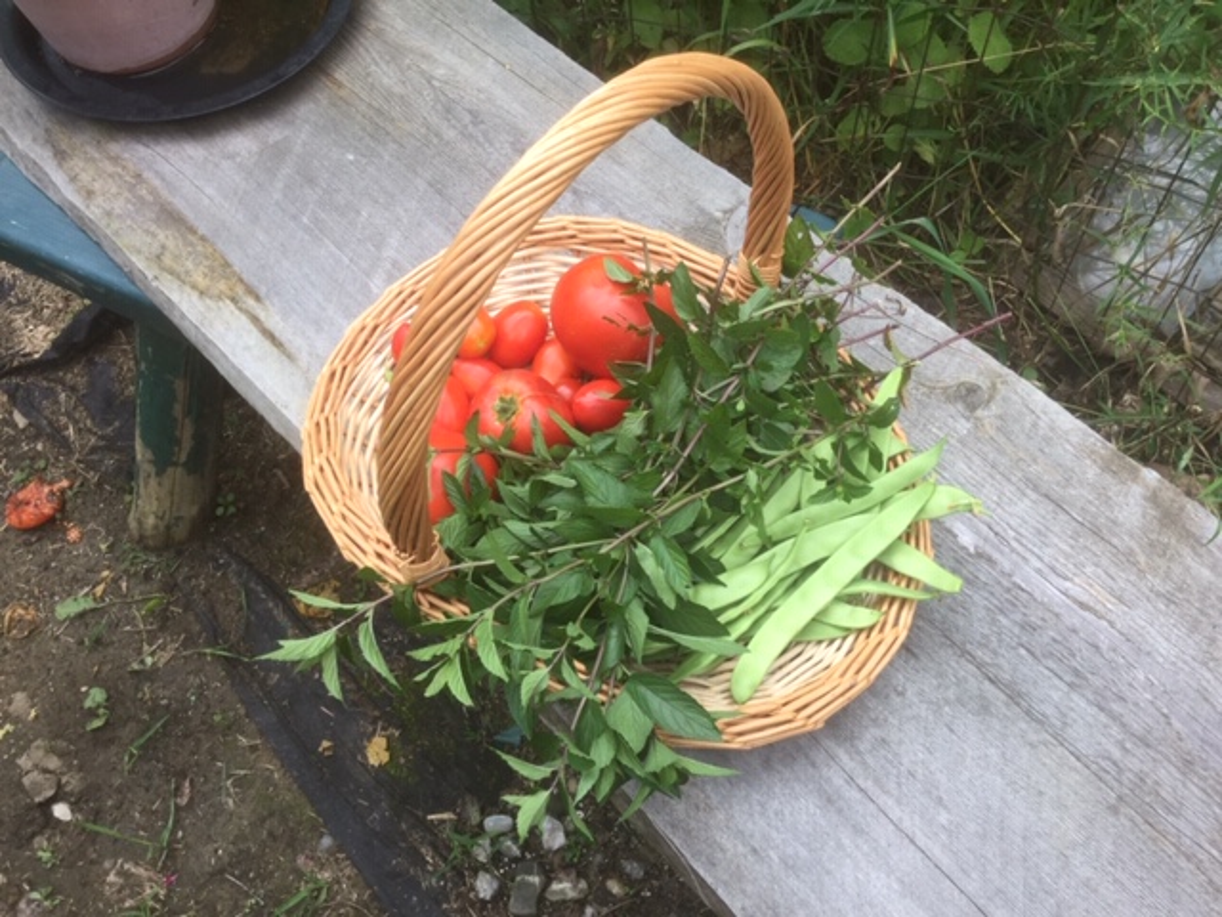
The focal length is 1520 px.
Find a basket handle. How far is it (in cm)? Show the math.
Pixel: (518, 222)
Edge pixels: (377, 470), (743, 65)
Apparent size = √((743 − 377)² + (470 − 65)²) = 546 px
Physical size ≈ 29.5 cm
Distance = focal length × physical size ÷ apparent size = 1520 × 29.5 ÷ 546 = 82.1 cm
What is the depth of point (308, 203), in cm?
121.4
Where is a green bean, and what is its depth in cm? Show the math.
Pixel: (823, 589)
Edge pixels: (730, 690), (927, 484)
Apparent size = √((927 − 730)² + (690 − 484)²) = 285 px
Physical size ≈ 17.6 cm
Distance = focal length × physical size ÷ apparent size = 1520 × 17.6 ÷ 285 = 93.9 cm
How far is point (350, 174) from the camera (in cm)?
122.7
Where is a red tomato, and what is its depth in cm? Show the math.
Pixel: (600, 316)
Edge pixels: (585, 258), (610, 375)
Apparent size = √((610 − 585)² + (375 − 258)²) = 120 px
Physical size ≈ 7.7 cm
Distance = focal length × physical size ÷ apparent size = 1520 × 7.7 ÷ 120 = 97.5 cm
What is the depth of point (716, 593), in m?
0.946
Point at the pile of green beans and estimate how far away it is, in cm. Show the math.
Pixel: (821, 556)
Edge pixels: (676, 671), (940, 457)
Apparent size = √((940 − 676)² + (671 − 457)²) = 340 px
Physical size ≈ 21.2 cm
Distance = focal length × physical size ÷ apparent size = 1520 × 21.2 ÷ 340 = 94.8 cm
